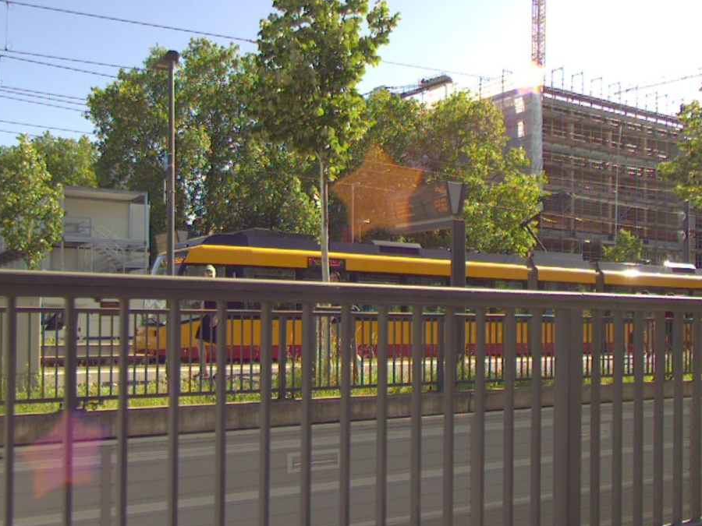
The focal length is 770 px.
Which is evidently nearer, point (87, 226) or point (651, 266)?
point (651, 266)

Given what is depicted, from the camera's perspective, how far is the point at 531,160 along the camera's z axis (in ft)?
217

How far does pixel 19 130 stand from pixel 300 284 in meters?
23.8

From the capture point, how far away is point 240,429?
8.20 metres

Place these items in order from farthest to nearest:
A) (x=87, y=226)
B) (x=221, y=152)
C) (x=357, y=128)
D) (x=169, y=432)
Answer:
(x=221, y=152), (x=87, y=226), (x=357, y=128), (x=169, y=432)

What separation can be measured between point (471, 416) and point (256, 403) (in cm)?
321

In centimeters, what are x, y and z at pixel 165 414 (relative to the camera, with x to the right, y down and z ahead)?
(-192, 151, 774)

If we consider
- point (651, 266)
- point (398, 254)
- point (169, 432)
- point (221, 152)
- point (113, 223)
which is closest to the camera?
point (169, 432)

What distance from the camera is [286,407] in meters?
8.66

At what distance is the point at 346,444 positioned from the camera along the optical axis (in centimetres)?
910

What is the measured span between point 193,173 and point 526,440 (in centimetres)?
5209

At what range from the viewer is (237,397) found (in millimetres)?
8230

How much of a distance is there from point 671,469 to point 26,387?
10.3 meters

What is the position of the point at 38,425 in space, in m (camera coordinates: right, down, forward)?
(-2.99, 1.49, 7.00)

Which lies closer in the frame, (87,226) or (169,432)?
(169,432)

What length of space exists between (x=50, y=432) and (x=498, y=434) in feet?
19.9

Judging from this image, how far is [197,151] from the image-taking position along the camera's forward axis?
53.7m

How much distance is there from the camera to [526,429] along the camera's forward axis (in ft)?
35.9

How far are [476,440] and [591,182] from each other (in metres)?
66.1

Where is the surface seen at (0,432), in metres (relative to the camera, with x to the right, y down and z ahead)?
(-3.25, 1.51, 6.73)

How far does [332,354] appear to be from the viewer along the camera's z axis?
2.17 m

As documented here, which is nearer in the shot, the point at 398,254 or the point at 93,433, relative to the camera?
the point at 93,433

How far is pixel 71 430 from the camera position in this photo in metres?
7.15
